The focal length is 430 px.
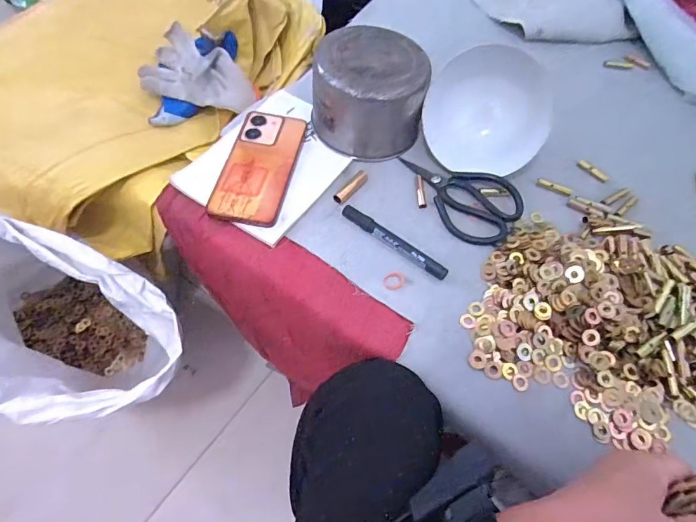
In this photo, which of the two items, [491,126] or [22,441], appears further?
[22,441]

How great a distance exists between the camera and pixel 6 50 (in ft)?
2.376

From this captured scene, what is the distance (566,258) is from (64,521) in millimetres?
870

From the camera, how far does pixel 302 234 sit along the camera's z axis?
1.558ft

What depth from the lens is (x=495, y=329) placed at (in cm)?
41.5

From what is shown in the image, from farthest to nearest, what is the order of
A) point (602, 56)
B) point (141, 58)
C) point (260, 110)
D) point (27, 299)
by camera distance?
point (27, 299) → point (141, 58) → point (602, 56) → point (260, 110)

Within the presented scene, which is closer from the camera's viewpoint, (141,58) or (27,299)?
(141,58)

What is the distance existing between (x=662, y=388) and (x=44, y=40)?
38.94 inches

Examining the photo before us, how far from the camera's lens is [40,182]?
640 millimetres

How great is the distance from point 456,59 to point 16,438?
0.926 metres

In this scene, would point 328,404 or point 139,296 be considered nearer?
point 328,404

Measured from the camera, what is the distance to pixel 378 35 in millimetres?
505

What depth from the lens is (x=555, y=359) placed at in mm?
406

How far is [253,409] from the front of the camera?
2.641 feet

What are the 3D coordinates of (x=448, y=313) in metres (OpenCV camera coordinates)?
(0.105, 0.054, 0.437)

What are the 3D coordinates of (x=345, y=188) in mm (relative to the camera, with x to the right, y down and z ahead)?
(-2, -84, 500)

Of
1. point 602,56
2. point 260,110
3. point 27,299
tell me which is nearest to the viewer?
point 260,110

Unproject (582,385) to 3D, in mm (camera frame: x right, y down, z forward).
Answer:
(227, 120, 398)

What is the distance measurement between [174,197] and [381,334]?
283mm

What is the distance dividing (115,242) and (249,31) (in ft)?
1.274

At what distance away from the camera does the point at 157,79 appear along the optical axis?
0.685m

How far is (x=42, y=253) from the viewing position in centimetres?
58.1

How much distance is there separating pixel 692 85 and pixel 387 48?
0.466 m
